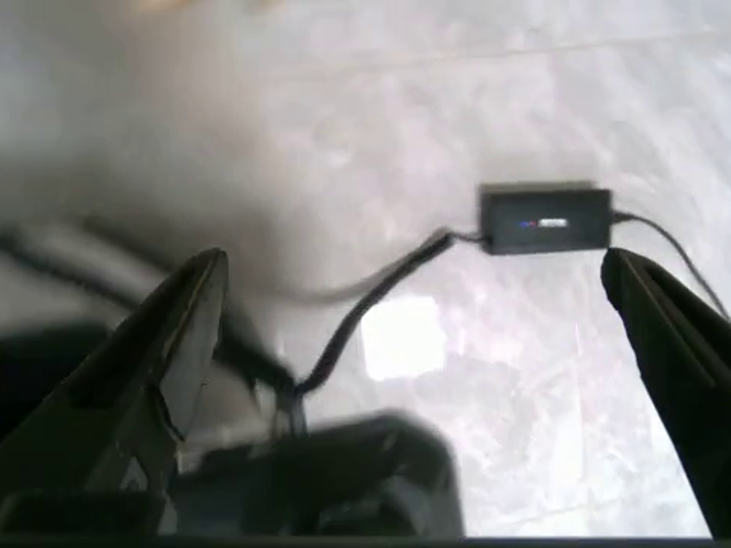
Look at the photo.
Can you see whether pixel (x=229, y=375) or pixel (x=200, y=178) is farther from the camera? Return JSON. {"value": "pixel (x=200, y=178)"}
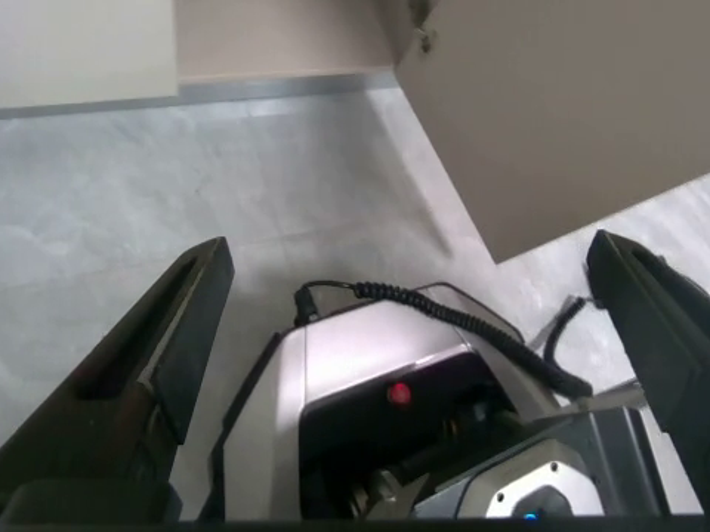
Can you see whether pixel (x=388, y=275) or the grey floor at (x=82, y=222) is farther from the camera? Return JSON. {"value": "pixel (x=388, y=275)"}
